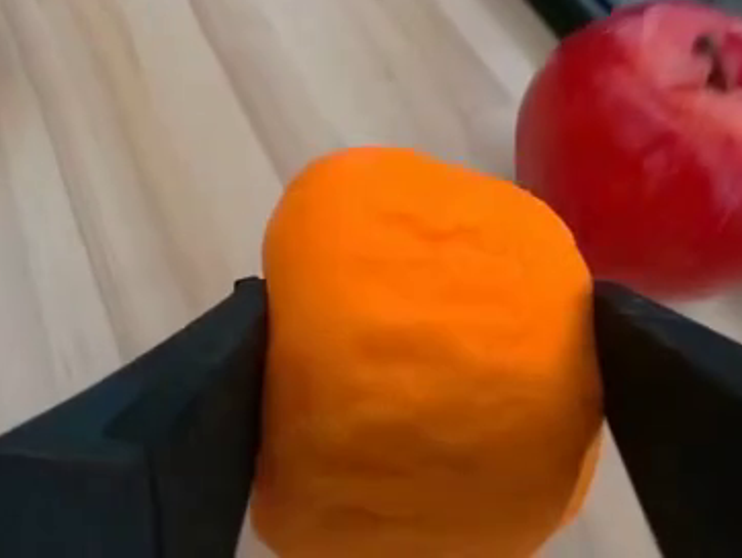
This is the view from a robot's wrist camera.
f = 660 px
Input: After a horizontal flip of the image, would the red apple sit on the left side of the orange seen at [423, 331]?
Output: yes
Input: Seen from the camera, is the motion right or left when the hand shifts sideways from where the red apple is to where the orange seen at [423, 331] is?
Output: left
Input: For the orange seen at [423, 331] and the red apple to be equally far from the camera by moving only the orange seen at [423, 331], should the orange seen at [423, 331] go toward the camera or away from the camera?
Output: away from the camera
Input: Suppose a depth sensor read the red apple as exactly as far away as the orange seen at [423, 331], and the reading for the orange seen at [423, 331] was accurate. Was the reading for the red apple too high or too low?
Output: too low
